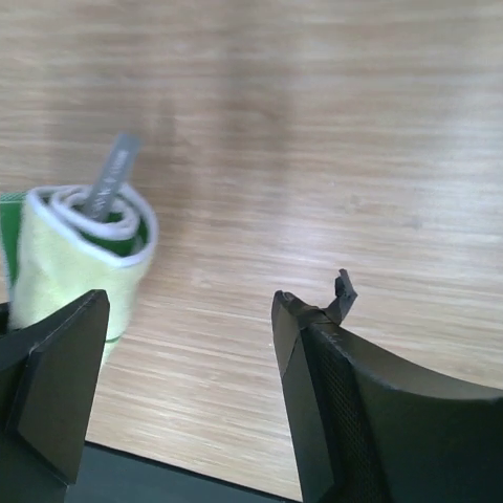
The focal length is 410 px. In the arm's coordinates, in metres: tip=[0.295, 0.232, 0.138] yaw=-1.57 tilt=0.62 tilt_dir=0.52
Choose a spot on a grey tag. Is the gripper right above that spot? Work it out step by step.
Grey tag: at (94, 210)
Going straight down, the gripper lands at: (257, 216)
Gap right in the picture ≈ -0.061 m
Gap up in the picture ≈ 0.020 m
Picture right, in the arm's axes = (cos(yaw), sin(yaw)) = (cos(-1.57), sin(-1.57)) = (0.001, -1.000)
Picture up, in the arm's axes = (-sin(yaw), cos(yaw)) = (1.000, 0.001)
Move = gap right × picture right + gap up × picture up = -0.061 × (0.001, -1.000) + 0.020 × (1.000, 0.001) = (0.020, 0.061) m
Goal = tip + move = (0.295, 0.232) + (0.020, 0.061) = (0.315, 0.293) m
Distance to move = √(0.020² + 0.061²) = 0.064 m
Lined up (within 0.02 m)? 0.064 ≥ 0.02, so no
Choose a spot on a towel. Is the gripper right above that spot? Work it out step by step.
Towel: at (64, 254)
Going straight down, the gripper lands at: (257, 216)
Gap right in the picture ≈ -0.067 m
Gap up in the picture ≈ 0.003 m
Picture right, in the arm's axes = (cos(yaw), sin(yaw)) = (cos(-1.57), sin(-1.57)) = (0.001, -1.000)
Picture up, in the arm's axes = (-sin(yaw), cos(yaw)) = (1.000, 0.001)
Move = gap right × picture right + gap up × picture up = -0.067 × (0.001, -1.000) + 0.003 × (1.000, 0.001) = (0.003, 0.067) m
Goal = tip + move = (0.295, 0.232) + (0.003, 0.067) = (0.298, 0.299) m
Distance to move = √(0.003² + 0.067²) = 0.067 m
Lined up (within 0.02 m)? 0.067 ≥ 0.02, so no
